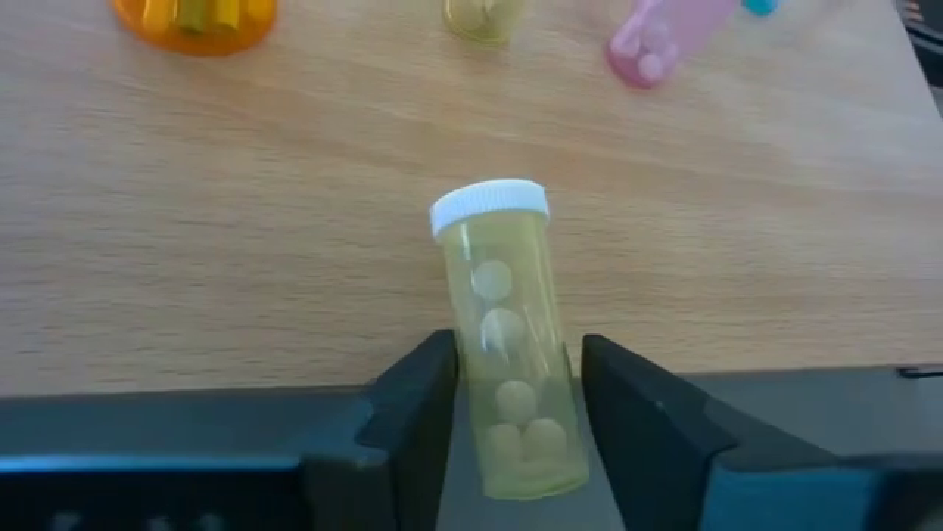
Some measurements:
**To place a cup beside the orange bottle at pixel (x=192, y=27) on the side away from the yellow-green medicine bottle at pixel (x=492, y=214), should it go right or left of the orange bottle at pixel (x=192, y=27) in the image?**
left

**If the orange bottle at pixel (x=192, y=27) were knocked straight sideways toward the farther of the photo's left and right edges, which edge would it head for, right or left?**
right

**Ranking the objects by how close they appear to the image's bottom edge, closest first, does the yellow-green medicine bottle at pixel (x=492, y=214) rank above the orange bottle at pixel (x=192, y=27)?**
yes

